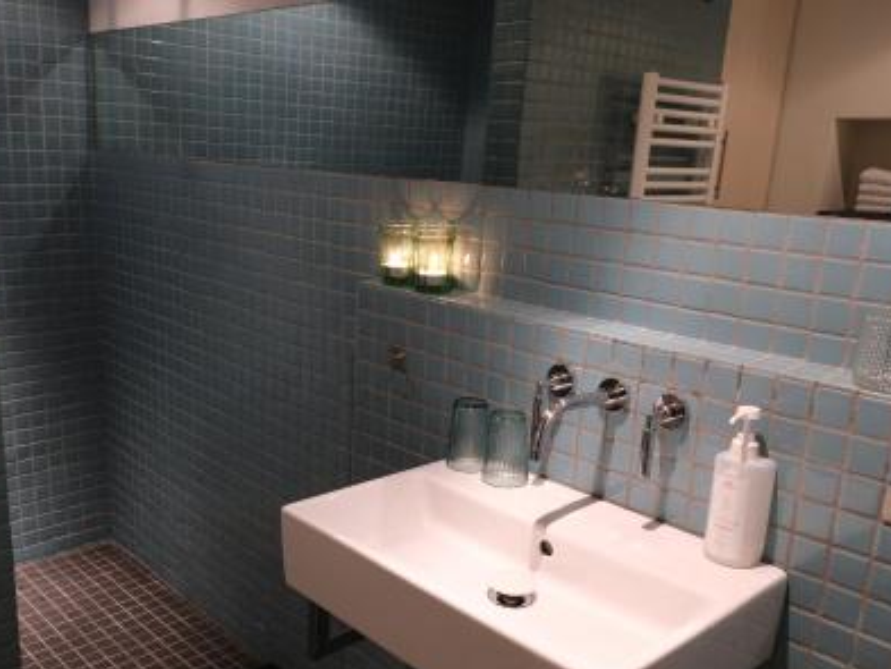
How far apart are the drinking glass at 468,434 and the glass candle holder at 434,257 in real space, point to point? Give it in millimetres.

251 mm.

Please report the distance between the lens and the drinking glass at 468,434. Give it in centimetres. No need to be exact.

167 cm.

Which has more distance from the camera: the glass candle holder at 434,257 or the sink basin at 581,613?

The glass candle holder.

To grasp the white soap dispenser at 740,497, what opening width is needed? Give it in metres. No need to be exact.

0.06 m.

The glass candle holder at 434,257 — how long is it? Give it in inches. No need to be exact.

4 in.

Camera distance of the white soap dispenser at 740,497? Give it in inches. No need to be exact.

55 in.

